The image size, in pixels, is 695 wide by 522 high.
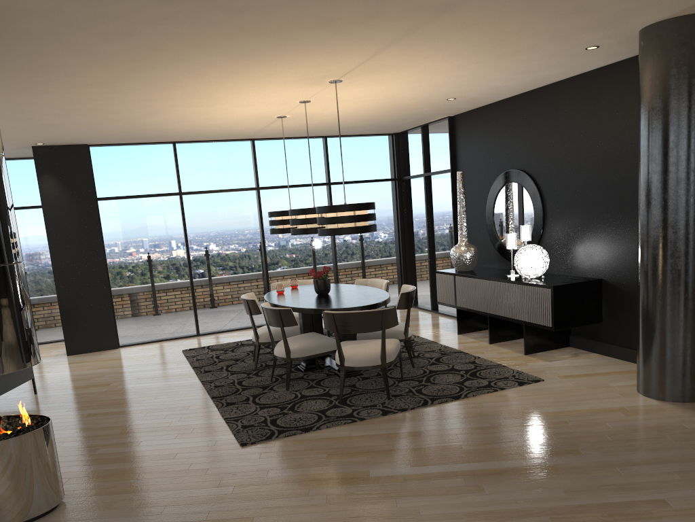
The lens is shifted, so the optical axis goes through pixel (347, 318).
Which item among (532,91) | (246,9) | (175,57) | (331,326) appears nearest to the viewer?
(246,9)

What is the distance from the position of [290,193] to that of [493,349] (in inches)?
160

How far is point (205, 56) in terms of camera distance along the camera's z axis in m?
4.10

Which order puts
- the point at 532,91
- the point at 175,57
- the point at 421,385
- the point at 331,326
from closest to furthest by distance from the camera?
1. the point at 175,57
2. the point at 331,326
3. the point at 421,385
4. the point at 532,91

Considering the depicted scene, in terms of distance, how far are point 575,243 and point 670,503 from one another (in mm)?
3552

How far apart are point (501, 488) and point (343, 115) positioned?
511cm

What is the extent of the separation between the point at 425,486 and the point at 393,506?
0.97ft

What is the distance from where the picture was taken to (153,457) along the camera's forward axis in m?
4.31

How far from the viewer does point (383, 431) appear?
4.44 meters

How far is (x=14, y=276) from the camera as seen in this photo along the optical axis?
3333 mm

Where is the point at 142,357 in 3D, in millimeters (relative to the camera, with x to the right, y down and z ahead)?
(-2588, 497, 7578)

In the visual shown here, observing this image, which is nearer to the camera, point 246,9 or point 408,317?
point 246,9

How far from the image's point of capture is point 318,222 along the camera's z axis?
210 inches

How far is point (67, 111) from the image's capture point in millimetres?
5576

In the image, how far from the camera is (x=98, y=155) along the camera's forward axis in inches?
313

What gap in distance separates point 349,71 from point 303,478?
3.24 metres

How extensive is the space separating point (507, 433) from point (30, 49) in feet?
12.9

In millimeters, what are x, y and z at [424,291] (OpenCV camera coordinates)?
(1197, -423, 9312)

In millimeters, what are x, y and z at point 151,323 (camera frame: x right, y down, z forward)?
(-2776, 76, 8495)

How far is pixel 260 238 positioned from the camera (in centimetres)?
887

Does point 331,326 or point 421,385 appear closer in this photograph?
point 331,326

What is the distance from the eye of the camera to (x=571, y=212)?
614cm

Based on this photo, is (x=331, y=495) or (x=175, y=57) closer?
(x=331, y=495)
